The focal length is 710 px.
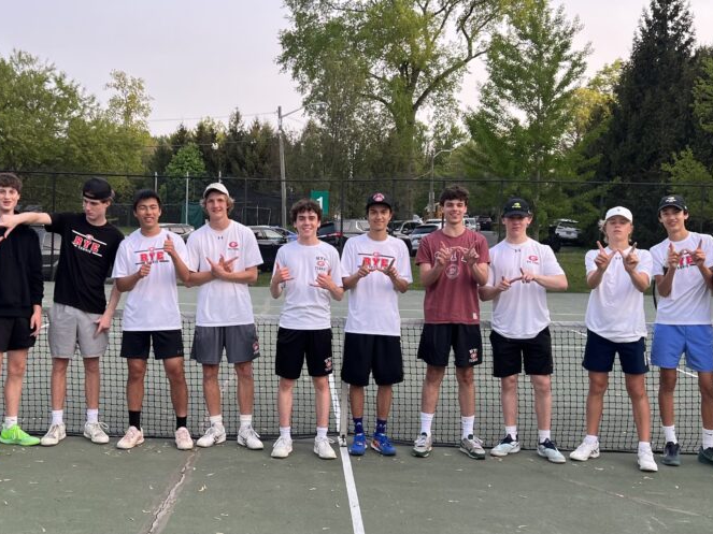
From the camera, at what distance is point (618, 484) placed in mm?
4756

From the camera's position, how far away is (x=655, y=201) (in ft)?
92.4

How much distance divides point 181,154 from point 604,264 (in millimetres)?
53411

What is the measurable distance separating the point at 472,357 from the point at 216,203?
215cm

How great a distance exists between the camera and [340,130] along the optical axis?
28279 millimetres

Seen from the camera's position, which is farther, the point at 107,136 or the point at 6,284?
the point at 107,136

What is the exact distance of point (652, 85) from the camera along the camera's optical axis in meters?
33.5

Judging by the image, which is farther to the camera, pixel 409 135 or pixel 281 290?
pixel 409 135

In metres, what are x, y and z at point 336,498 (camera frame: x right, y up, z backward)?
(-0.12, -1.38, -4.25)

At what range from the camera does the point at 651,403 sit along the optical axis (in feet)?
23.5

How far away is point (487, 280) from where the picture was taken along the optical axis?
525 centimetres

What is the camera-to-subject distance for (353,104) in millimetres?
28463

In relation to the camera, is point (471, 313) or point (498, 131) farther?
point (498, 131)

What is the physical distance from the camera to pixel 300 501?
417 centimetres

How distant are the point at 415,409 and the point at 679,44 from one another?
3251 cm

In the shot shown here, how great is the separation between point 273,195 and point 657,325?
18.3 meters

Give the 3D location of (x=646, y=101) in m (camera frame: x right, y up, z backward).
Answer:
(12.89, 7.39, -33.05)

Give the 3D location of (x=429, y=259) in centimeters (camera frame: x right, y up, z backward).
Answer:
(52, 5, -521)

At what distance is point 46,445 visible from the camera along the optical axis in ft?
16.3

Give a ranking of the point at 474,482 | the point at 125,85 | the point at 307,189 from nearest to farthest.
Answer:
the point at 474,482 < the point at 307,189 < the point at 125,85

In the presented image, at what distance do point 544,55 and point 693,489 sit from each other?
22.8 m

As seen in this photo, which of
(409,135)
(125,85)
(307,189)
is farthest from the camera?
(125,85)

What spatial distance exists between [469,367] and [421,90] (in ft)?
110
